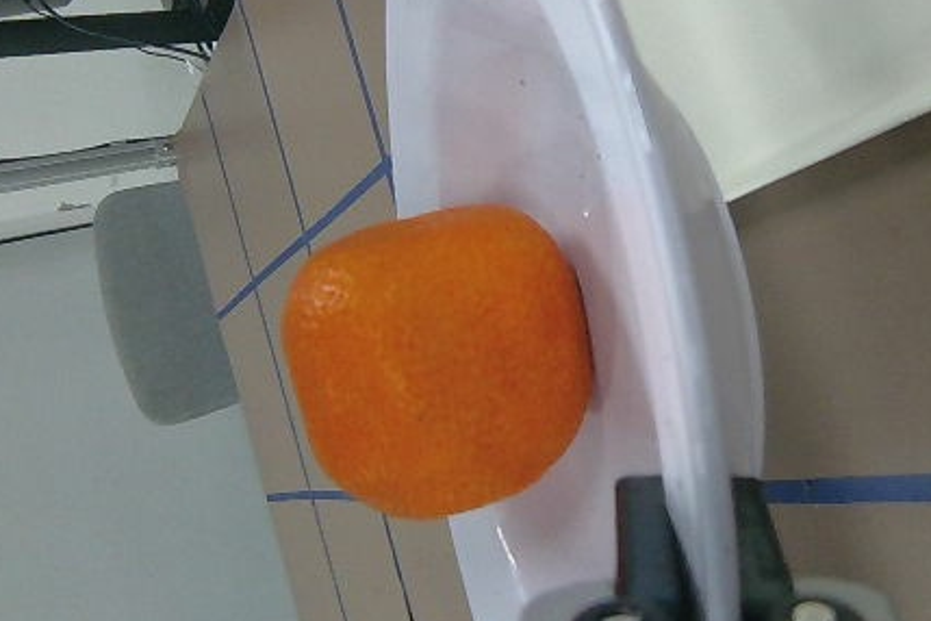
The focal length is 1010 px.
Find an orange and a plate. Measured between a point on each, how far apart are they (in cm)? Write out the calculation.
Orange: pixel (432, 328), depth ≈ 23.2 cm
Plate: pixel (526, 103), depth ≈ 24.8 cm
Difference across the image ≈ 5.7 cm
Depth difference = 24.8 - 23.2 = 1.6 cm
Total distance = sqrt(difference across the image^2 + depth difference^2) = sqrt(5.7^2 + 1.6^2) = 5.9 cm
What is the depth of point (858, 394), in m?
0.36
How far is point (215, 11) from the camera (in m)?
1.14
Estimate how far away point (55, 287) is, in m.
2.12
